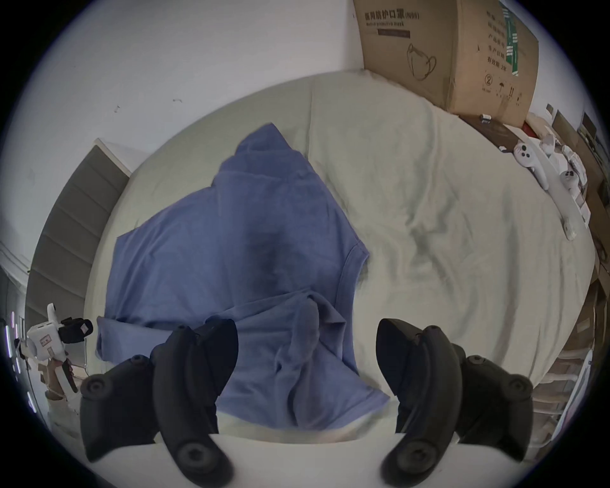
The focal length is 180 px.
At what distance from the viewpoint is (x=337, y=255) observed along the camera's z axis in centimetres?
19.4

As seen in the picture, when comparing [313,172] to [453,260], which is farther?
[313,172]

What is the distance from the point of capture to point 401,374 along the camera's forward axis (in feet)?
0.22

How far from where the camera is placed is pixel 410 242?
182 millimetres

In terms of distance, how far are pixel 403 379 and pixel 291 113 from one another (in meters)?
0.52

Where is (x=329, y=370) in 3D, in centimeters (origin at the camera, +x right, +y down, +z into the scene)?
(2.3, 11.7, 14.0)

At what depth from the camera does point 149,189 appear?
1.443ft

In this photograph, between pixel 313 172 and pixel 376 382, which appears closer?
pixel 376 382

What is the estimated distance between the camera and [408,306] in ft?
0.51

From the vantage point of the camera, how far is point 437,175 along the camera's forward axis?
21.2 centimetres

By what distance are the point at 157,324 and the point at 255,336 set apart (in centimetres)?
19.2

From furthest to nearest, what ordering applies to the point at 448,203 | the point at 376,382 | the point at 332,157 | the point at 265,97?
1. the point at 265,97
2. the point at 332,157
3. the point at 448,203
4. the point at 376,382

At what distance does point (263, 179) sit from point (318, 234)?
123 millimetres

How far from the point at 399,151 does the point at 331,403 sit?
35.1 centimetres

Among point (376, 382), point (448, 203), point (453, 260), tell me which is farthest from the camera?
point (448, 203)

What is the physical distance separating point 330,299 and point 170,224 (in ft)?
1.13

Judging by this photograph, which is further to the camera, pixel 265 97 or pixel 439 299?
pixel 265 97

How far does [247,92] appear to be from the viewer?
2.070ft

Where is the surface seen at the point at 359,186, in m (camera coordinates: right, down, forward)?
(0.074, -0.079, 0.231)

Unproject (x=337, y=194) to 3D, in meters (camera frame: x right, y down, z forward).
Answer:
(0.044, -0.066, 0.233)

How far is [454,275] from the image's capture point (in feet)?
0.50

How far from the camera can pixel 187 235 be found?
274mm

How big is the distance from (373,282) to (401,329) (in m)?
0.10
